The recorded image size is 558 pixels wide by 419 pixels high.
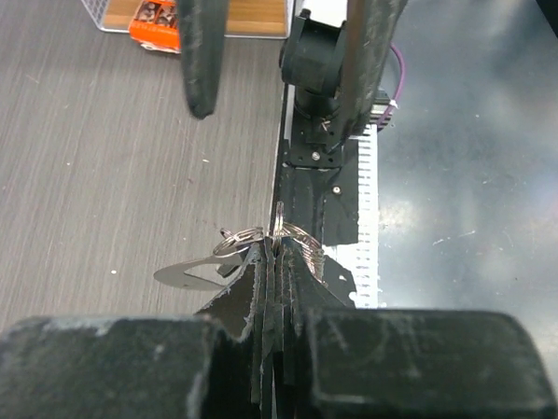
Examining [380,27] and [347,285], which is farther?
[347,285]

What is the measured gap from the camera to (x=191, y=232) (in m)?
0.473

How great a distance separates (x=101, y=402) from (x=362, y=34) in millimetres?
86

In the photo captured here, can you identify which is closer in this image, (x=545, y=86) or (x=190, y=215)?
(x=190, y=215)

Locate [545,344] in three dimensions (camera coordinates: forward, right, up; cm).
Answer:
(41.3, 30.7, -15.6)

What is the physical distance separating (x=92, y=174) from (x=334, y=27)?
1.204 ft

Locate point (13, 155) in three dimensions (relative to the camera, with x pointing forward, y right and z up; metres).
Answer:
(0.518, -0.376, 0.077)

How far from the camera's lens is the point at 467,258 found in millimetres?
447

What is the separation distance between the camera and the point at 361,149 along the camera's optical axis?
0.497 metres

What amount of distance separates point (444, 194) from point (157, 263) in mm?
379

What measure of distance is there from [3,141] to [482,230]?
0.669 m

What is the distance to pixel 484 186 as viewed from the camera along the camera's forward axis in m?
0.473

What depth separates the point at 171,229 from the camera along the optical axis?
476 mm

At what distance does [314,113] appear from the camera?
487 mm

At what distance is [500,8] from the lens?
55.8 cm

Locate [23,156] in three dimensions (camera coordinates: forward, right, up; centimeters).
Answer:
(51.7, -36.0, 7.5)

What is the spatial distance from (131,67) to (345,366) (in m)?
0.617

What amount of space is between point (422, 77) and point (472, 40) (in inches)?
4.20

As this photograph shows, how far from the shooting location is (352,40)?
0.300 feet

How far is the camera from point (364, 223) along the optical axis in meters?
0.466

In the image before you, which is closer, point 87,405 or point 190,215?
point 87,405

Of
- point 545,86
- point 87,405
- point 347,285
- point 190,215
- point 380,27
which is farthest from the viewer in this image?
point 545,86

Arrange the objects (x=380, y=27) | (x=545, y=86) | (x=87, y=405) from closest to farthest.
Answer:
(x=87, y=405)
(x=380, y=27)
(x=545, y=86)
